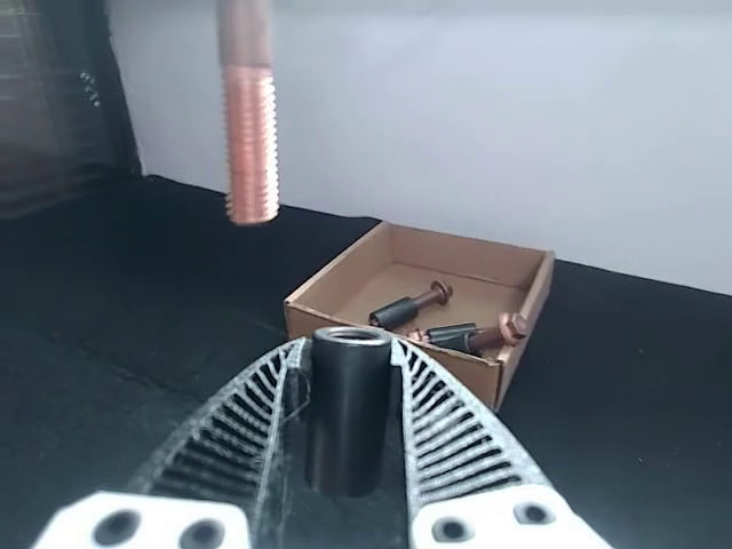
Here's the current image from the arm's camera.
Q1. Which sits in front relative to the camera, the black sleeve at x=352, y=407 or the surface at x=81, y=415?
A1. black sleeve at x=352, y=407

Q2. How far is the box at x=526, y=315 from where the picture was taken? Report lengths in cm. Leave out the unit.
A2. 32.6

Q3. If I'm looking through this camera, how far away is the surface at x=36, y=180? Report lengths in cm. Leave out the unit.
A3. 62.2

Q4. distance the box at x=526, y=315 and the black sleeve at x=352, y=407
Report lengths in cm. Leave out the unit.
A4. 22.9

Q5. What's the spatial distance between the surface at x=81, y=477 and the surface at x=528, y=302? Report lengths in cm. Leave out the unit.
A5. 27.6

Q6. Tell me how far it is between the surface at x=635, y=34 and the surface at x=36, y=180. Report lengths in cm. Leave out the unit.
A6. 65.0

